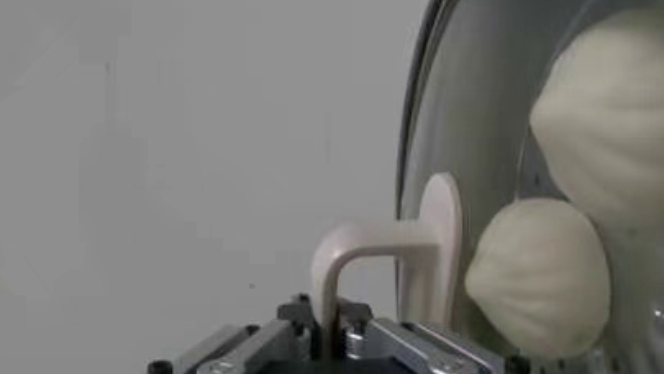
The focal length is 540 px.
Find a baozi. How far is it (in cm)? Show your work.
Position in the image: (640, 118)
Edges: (628, 10), (655, 223)
Size in the image = sqrt((655 - 628)^2 + (223 - 10)^2) = 215 px
Real size ≈ 7.8 cm
Depth = focal length * real size / size in the image = 540 * 7.8 / 215 = 19.6 cm
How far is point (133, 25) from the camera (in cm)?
52.4
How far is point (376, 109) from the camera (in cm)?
54.1
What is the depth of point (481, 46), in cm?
26.8
